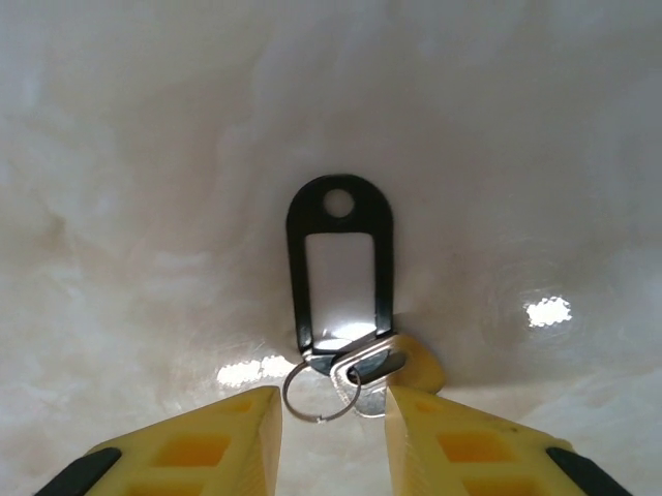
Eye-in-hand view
<question>Can you measure the silver key at <360, 370> to the bench at <517, 155>? Answer in centimetres. Round it.</question>
<answer>6 centimetres</answer>
<question>For this photo, is the bench at <517, 155> or the silver key at <360, 370> closer to the camera?</question>
<answer>the bench</answer>
<question>distance camera the spot at pixel <133, 152>
Answer in centimetres. Round it.</question>
<answer>9 centimetres</answer>
<question>What depth would a depth sensor at the camera report for the black tag at <339, 271>? Answer in centimetres. Round it.</question>
<answer>9 centimetres</answer>
<question>please estimate depth for the spot at pixel <464, 17>
Answer in centimetres. Round it.</question>
<answer>7 centimetres</answer>
